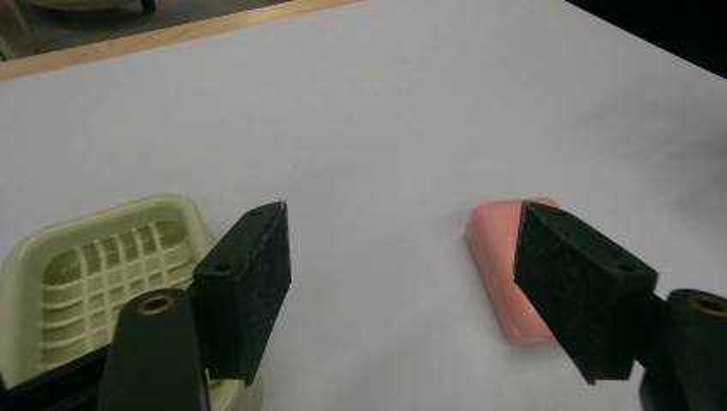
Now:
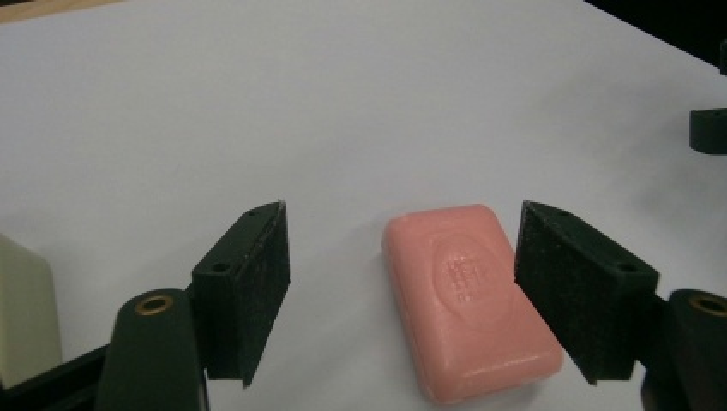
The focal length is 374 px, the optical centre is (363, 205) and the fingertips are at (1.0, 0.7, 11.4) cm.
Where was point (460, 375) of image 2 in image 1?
[539, 320]
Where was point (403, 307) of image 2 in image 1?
[489, 273]
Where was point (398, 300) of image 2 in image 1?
[484, 269]
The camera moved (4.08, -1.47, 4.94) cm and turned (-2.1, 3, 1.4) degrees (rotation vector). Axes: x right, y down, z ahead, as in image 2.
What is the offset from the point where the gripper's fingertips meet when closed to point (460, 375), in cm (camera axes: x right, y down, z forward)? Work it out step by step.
Same point in image 1: (539, 320)
Lens distortion: small
With the camera's turn undone = (539, 320) rotated by (2.1, -3, -1.4) degrees = (516, 299)
Parallax in y = 299 - 375 = -76 px
Pixels from centre = 299 - 205 = 94 px
Depth = (focal length · move down - pixels from centre · move ahead) / parallax = (374 · (-1.47) - 94 · 4.94) / (-76) = (-549.78 - 464.36) / (-76) = -1014.14 / (-76) = 13.3 cm
Right of the camera = (x - centre x) · depth / focal length = (460 - 363) · 13.3 / 374 = 3.4 cm
Down from the camera = (y - centre y) · depth / focal length = (375 - 205) · 13.3 / 374 = 6.0 cm
Offset = (right, down, depth) - fingertips = (3.4, 6.0, 13.3) - (1.0, 0.7, 11.4) = (2.4, 5.3, 1.9) cm
Between the fingers? no
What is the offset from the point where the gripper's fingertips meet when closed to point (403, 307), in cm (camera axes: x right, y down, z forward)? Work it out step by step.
Same point in image 1: (489, 273)
Lens distortion: small
With the camera's turn undone = (489, 273) rotated by (2.1, -3, -1.4) degrees = (468, 255)
Parallax in x = 468 - 403 = 65 px
Pixels from centre = 468 - 363 = 105 px
Depth = (focal length · move right - pixels from centre · move ahead) / parallax = (374 · 4.08 - 105 · 4.94) / 65 = (1525.92 - 518.7) / 65 = 1007.22 / 65 = 15.5 cm
Right of the camera = (x - centre x) · depth / focal length = (403 - 363) · 15.5 / 374 = 1.7 cm
Down from the camera = (y - centre y) · depth / focal length = (307 - 205) · 15.5 / 374 = 4.2 cm
Offset = (right, down, depth) - fingertips = (1.7, 4.2, 15.5) - (1.0, 0.7, 11.4) = (0.7, 3.5, 4.1) cm
Between the fingers? no
